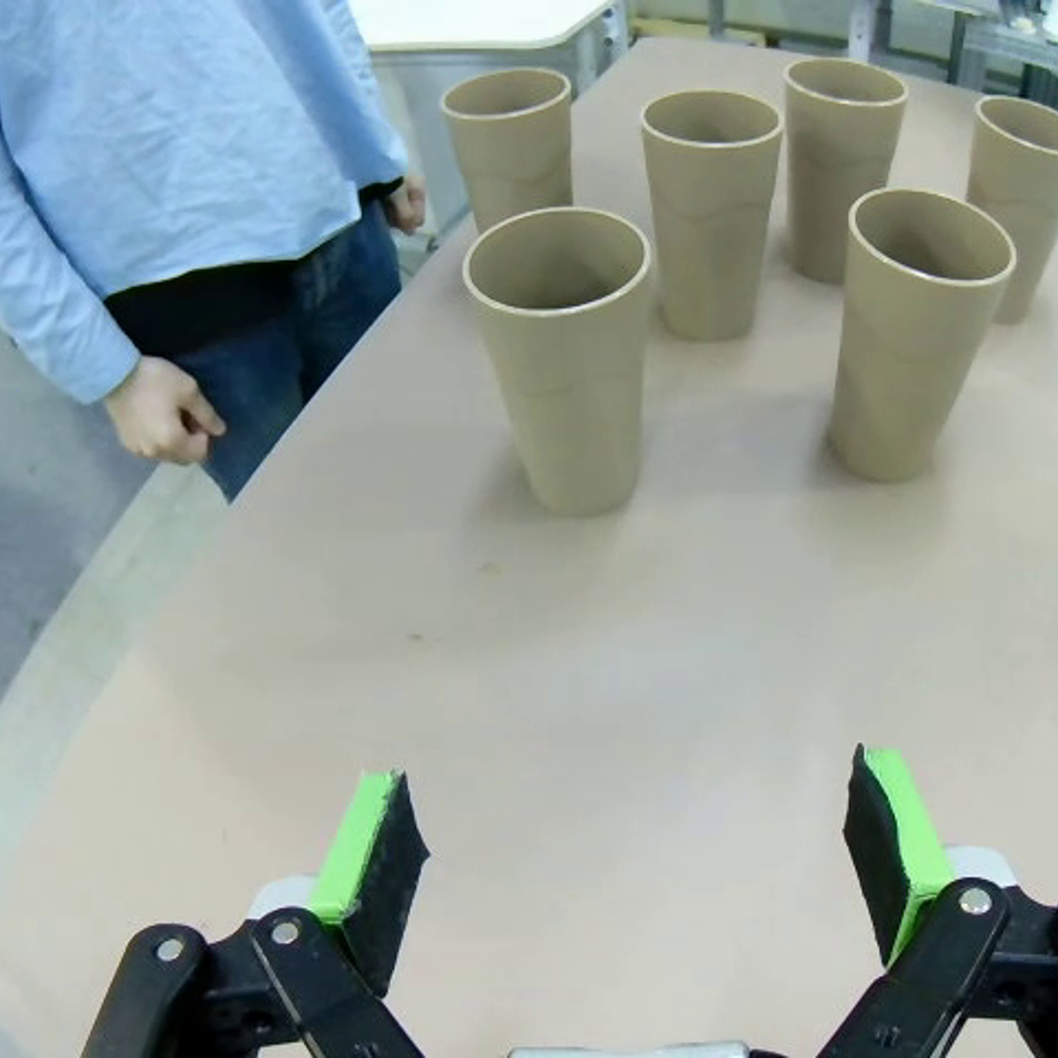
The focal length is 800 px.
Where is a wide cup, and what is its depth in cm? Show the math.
Pixel: (556, 276)
Opposite edges: (499, 382), (647, 338)
Size in pixels = sqrt((647 - 499)^2 + (382 - 338)^2) = 154 px
True size: about 7.4 cm
Depth = focal length * true size / size in pixels = 800 * 7.4 / 154 = 38.4 cm
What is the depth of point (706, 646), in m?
0.409
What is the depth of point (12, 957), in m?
0.335
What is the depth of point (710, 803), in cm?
36.1
